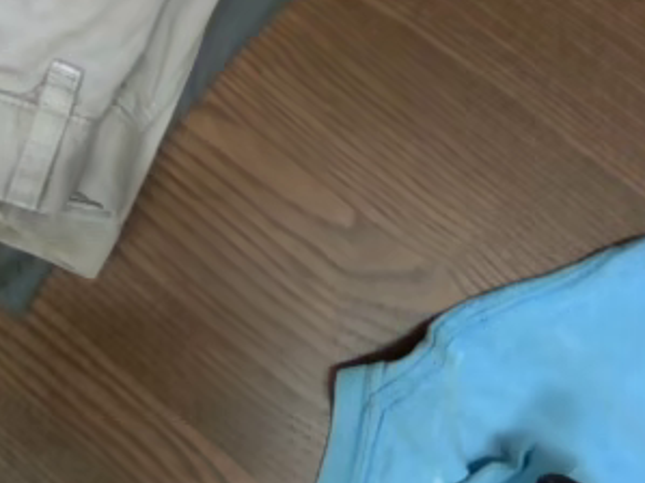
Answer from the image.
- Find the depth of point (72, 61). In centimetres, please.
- ~25.1 centimetres
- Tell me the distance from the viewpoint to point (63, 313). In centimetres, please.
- ~30.0 centimetres
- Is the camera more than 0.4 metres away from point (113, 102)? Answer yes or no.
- no
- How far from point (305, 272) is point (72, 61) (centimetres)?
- ~13.7 centimetres
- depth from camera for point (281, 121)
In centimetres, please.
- ~33.0 centimetres
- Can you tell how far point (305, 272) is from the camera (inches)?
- ~12.7 inches
